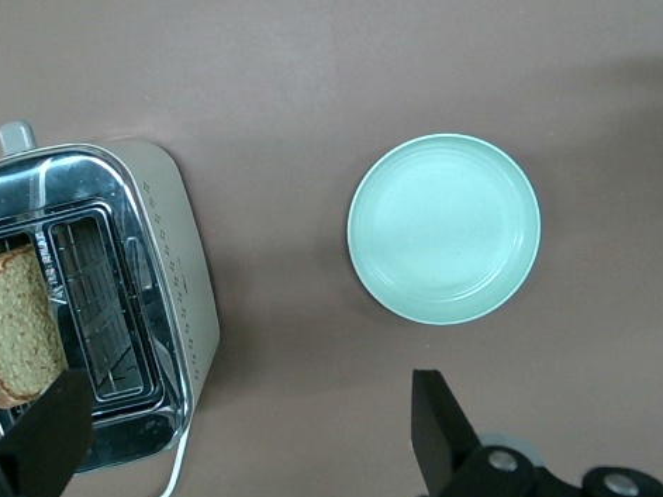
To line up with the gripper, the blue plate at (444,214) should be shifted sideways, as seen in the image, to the left.
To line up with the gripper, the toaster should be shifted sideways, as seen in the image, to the right.
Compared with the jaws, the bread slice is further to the left in the image.
